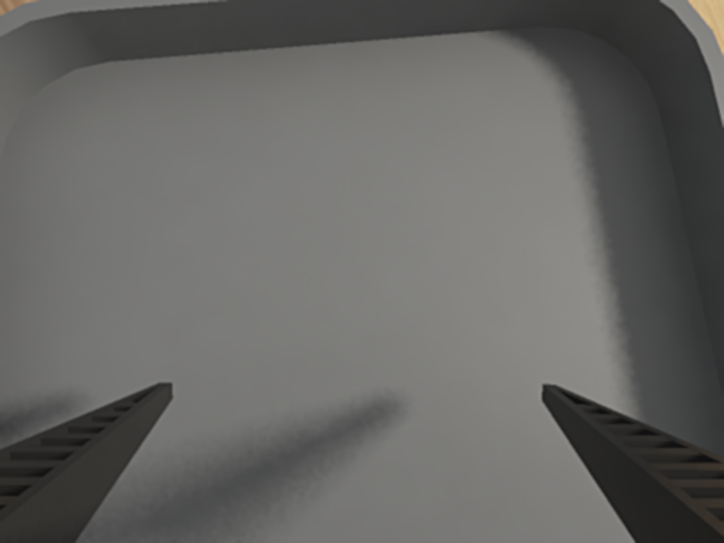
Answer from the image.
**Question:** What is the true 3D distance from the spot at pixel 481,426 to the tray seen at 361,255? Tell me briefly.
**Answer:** About 7.0 centimetres.

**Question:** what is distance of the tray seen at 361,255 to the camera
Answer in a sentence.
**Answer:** It's about 18.2 centimetres away.

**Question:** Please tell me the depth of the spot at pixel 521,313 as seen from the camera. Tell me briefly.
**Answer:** Somewhere near 18.0 centimetres.

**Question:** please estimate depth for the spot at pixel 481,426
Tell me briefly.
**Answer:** 17.3 centimetres.

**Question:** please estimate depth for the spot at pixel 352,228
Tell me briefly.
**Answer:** 18.3 centimetres.

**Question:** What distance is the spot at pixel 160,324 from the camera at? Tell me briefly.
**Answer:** Somewhere near 17.5 centimetres.

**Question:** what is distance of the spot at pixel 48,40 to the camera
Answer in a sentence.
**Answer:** I'd estimate 17.4 centimetres.

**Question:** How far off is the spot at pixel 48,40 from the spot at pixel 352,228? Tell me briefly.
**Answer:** Approximately 11.9 centimetres.

